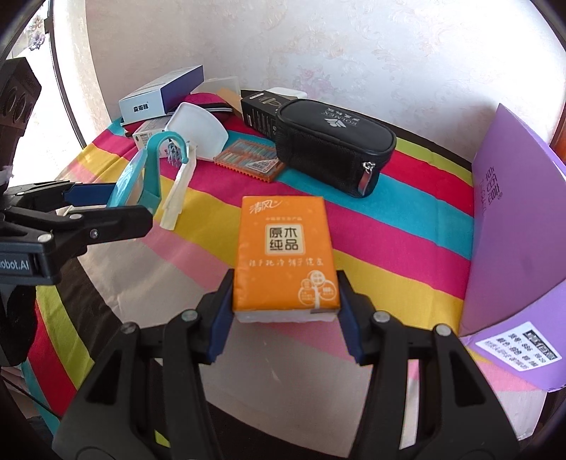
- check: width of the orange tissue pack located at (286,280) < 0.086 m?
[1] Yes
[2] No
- 1
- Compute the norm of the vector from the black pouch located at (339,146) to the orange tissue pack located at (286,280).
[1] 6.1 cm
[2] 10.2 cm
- 2
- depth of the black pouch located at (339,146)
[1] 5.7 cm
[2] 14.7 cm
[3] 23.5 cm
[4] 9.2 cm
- 2
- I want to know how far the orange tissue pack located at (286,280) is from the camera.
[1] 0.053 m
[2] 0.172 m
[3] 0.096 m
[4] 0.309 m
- 3
